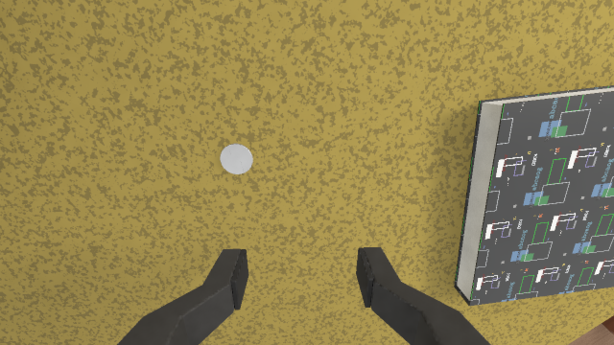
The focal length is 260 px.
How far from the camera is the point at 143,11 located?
0.147 metres

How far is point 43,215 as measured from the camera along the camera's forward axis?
0.615 feet

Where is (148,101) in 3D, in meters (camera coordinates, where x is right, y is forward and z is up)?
(-0.102, 0.165, 0.046)

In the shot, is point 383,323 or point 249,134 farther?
point 383,323

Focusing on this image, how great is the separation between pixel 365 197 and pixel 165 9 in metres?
0.178

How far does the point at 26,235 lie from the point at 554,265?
412 mm

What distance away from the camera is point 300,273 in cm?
22.2

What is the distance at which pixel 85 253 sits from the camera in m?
0.201

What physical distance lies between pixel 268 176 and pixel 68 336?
0.785ft

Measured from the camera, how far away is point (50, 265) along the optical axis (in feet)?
0.666

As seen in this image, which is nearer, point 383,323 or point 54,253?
point 54,253

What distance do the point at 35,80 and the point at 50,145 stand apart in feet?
0.133

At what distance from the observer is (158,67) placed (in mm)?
158

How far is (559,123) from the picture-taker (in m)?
0.164

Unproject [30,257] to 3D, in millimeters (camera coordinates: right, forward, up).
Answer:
(-215, 199, -66)

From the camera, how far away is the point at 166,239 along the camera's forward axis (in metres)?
0.201
